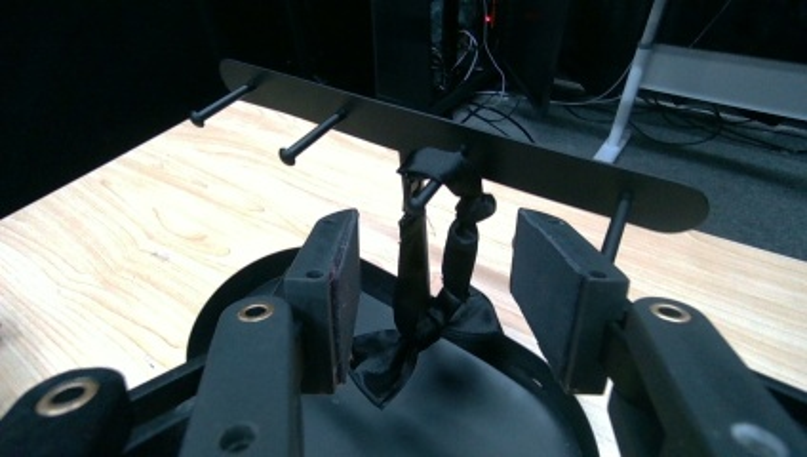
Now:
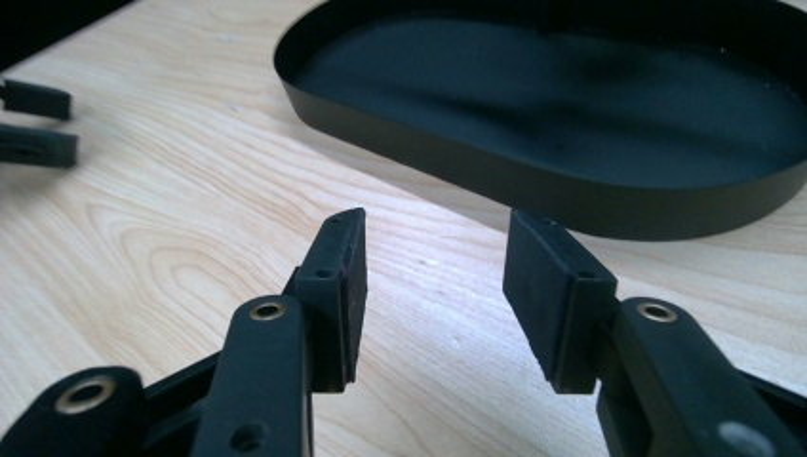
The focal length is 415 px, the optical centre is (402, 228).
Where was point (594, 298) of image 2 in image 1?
on the gripper
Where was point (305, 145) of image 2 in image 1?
hidden
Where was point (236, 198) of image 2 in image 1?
out of view
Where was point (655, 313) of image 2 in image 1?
on the gripper
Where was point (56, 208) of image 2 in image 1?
out of view
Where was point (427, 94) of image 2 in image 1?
hidden
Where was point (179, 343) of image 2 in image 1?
out of view
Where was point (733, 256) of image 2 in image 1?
out of view
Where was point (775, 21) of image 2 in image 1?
[571, 401]
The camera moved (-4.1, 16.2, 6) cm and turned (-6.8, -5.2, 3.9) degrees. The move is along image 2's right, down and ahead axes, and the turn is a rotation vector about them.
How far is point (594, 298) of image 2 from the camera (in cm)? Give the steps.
In image 1: it moves with the camera, so can't triangulate
Depth ≈ 7.3 cm
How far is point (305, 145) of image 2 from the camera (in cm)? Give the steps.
In image 1: hidden, so can't triangulate
Depth ≈ 24.4 cm
